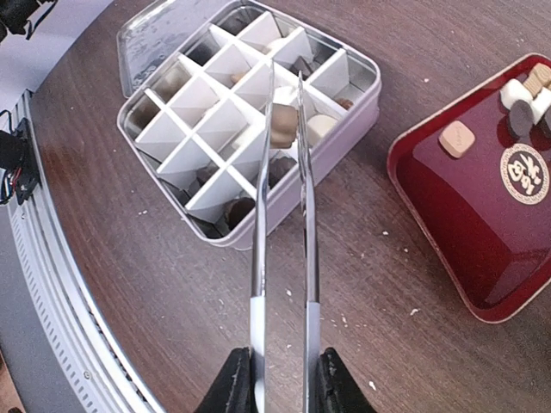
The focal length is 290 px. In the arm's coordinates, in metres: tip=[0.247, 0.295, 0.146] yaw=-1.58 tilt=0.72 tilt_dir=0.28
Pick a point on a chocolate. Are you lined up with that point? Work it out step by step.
Chocolate: at (521, 118)
Where the gripper would land, going straight down: (326, 316)
Offset right in the image ≈ 0.190 m
Offset up in the image ≈ 0.147 m
Image right, in the arm's axes = (cos(yaw), sin(yaw)) = (cos(-1.58), sin(-1.58)) = (-0.009, -1.000)
Image up, in the arm's axes = (-sin(yaw), cos(yaw)) = (1.000, -0.009)
Move = offset right × image right + offset up × image up = 0.190 × (-0.009, -1.000) + 0.147 × (1.000, -0.009) = (0.145, -0.191) m
Goal = tip + move = (0.247, 0.295) + (0.145, -0.191) = (0.392, 0.104) m
Distance to move = √(0.145² + (-0.191)²) = 0.240 m
Lined up (within 0.02 m)? 0.240 ≥ 0.02, so no
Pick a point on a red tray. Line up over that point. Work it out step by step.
Red tray: at (491, 237)
Where the gripper would land, going straight down: (326, 316)
Offset right in the image ≈ 0.142 m
Offset up in the image ≈ 0.051 m
Image right, in the arm's axes = (cos(yaw), sin(yaw)) = (cos(-1.58), sin(-1.58)) = (-0.009, -1.000)
Image up, in the arm's axes = (-sin(yaw), cos(yaw)) = (1.000, -0.009)
Move = offset right × image right + offset up × image up = 0.142 × (-0.009, -1.000) + 0.051 × (1.000, -0.009) = (0.050, -0.142) m
Goal = tip + move = (0.247, 0.295) + (0.050, -0.142) = (0.297, 0.153) m
Distance to move = √(0.050² + (-0.142)²) = 0.151 m
Already lined up (within 0.02 m)? 0.151 ≥ 0.02, so no
